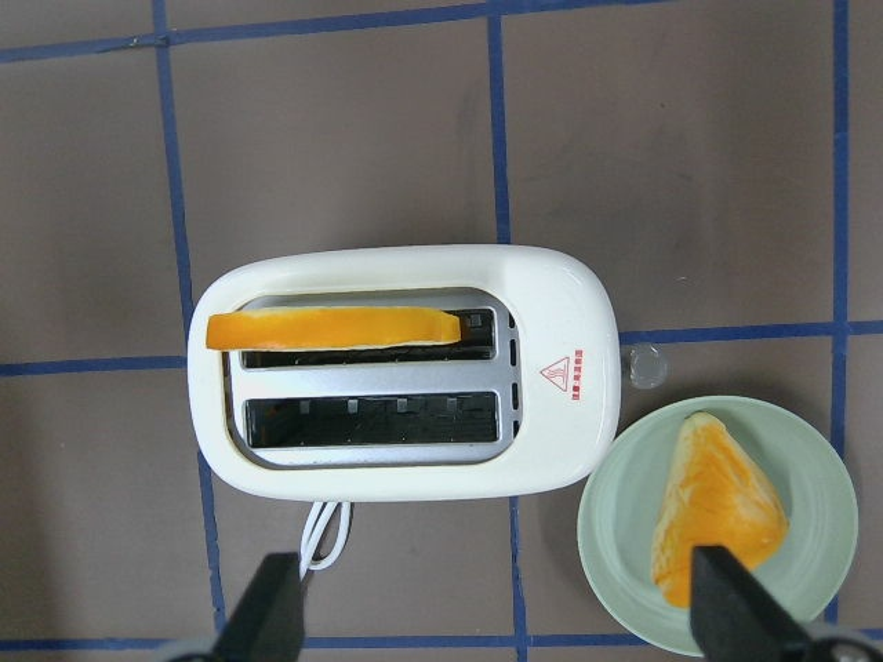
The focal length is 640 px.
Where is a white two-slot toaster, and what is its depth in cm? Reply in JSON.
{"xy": [552, 429], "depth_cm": 31.6}
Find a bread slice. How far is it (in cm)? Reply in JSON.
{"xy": [331, 330], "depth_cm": 22.0}
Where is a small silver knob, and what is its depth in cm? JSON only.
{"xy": [642, 367], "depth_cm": 33.4}
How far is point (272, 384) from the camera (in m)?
0.325
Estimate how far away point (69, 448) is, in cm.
51.7
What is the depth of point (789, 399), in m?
0.470
